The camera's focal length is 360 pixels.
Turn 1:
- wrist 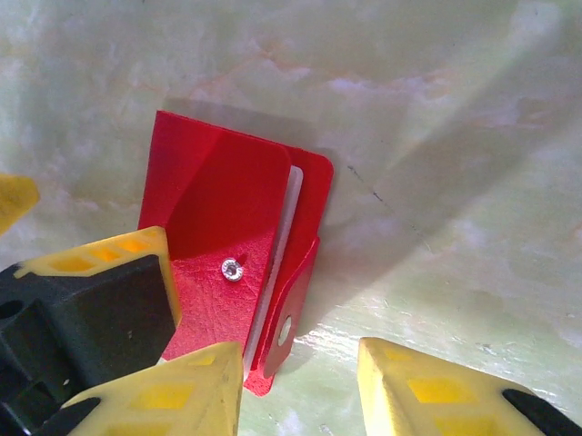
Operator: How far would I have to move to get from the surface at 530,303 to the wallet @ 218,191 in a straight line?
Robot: 118 mm
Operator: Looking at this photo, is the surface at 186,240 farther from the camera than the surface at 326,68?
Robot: yep
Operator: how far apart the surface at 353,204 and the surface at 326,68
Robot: 52 mm
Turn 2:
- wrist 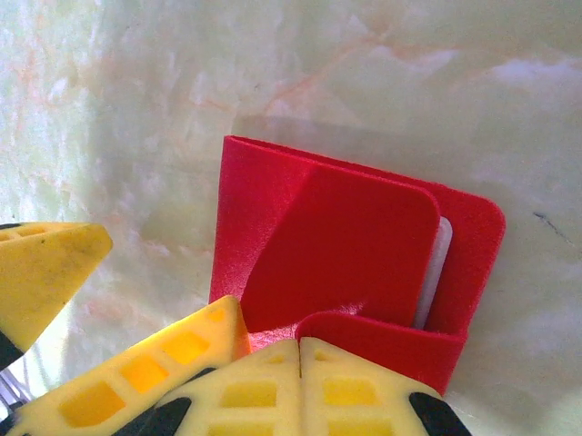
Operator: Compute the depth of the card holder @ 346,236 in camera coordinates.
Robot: 90 mm
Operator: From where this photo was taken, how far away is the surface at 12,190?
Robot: 281 mm
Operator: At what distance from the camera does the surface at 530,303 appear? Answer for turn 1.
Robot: 113 mm
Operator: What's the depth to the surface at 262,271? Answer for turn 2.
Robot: 109 mm
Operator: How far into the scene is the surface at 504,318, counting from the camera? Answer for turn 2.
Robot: 82 mm
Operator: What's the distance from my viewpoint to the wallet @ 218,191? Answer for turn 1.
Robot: 144 mm
